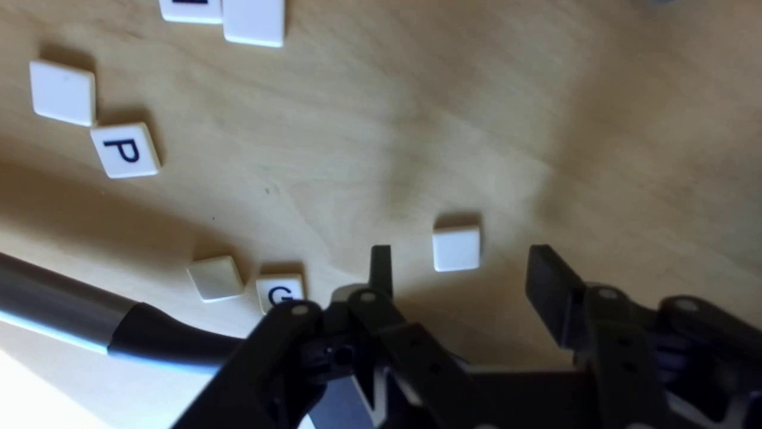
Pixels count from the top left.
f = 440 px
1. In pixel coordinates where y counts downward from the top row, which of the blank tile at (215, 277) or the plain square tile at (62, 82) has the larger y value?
the blank tile
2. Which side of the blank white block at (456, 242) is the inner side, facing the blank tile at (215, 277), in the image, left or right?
left
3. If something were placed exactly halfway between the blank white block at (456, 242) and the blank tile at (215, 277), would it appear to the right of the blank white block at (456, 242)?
no
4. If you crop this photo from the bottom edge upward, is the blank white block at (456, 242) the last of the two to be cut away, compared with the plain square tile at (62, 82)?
no
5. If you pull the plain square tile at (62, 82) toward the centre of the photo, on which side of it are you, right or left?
right
